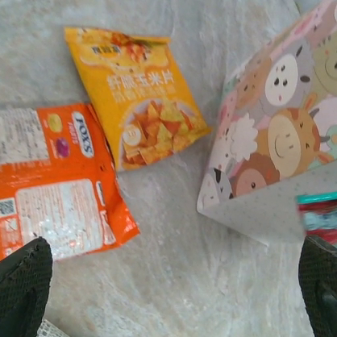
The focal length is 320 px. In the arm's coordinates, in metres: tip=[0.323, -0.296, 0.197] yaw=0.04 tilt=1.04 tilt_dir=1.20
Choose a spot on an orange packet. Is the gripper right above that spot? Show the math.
Orange packet: at (20, 184)
Spot straight below the gripper: (37, 276)
Offset right in the image ≈ -0.028 m
Offset up in the image ≈ 0.061 m
Image right, in the arm's axes = (cos(yaw), sin(yaw)) = (cos(0.04), sin(0.04)) = (0.999, 0.040)
Image up, in the arm's axes = (-sin(yaw), cos(yaw)) = (-0.040, 0.999)
Move = offset right × image right + offset up × image up = -0.028 × (0.999, 0.040) + 0.061 × (-0.040, 0.999) = (-0.030, 0.060) m
Goal = tip + move = (0.323, -0.296) + (-0.030, 0.060) = (0.293, -0.236) m
Length of the move = √((-0.030)² + 0.060²) = 0.067 m
Lined up (within 0.02 m)? 0.067 ≥ 0.02, so no
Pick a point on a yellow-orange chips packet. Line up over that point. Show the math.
Yellow-orange chips packet: at (136, 98)
Spot straight below the gripper: (37, 276)
Offset right in the image ≈ 0.063 m
Offset up in the image ≈ 0.168 m
Image right, in the arm's axes = (cos(yaw), sin(yaw)) = (cos(0.04), sin(0.04)) = (0.999, 0.040)
Image up, in the arm's axes = (-sin(yaw), cos(yaw)) = (-0.040, 0.999)
Move = offset right × image right + offset up × image up = 0.063 × (0.999, 0.040) + 0.168 × (-0.040, 0.999) = (0.056, 0.170) m
Goal = tip + move = (0.323, -0.296) + (0.056, 0.170) = (0.379, -0.126) m
Length of the move = √(0.056² + 0.170²) = 0.179 m
Lined up already (within 0.02 m)? 0.179 ≥ 0.02, so no
